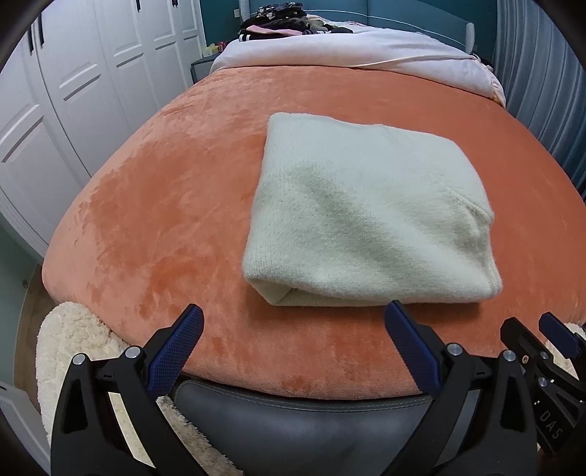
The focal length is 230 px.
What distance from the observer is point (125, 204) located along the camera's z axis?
0.270m

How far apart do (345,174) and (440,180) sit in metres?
0.107

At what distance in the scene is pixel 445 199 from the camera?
175mm

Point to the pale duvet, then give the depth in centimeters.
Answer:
[348,55], 72.0 centimeters

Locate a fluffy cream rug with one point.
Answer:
(69, 340)

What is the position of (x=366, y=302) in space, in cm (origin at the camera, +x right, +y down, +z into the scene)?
(5.7, 4.9, 16.4)

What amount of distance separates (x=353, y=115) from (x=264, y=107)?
19.8 cm

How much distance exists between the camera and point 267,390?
0.528ft

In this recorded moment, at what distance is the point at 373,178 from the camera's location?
179mm

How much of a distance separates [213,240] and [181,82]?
183.6cm

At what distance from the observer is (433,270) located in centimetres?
15.0

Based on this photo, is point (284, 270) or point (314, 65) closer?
point (284, 270)

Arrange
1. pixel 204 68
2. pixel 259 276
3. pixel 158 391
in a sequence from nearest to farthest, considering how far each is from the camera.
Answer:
pixel 158 391
pixel 259 276
pixel 204 68

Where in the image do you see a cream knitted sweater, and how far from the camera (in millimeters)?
(366, 216), 160 millimeters

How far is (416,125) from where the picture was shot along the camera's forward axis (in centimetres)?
40.1

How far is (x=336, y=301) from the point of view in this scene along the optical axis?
0.566ft

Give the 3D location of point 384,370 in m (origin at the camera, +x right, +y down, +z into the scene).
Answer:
(0.078, 0.112, 0.158)

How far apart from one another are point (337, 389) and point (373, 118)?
18.71 inches

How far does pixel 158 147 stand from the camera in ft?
1.199

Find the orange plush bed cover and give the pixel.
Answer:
(164, 204)

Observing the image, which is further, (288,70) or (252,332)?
(288,70)
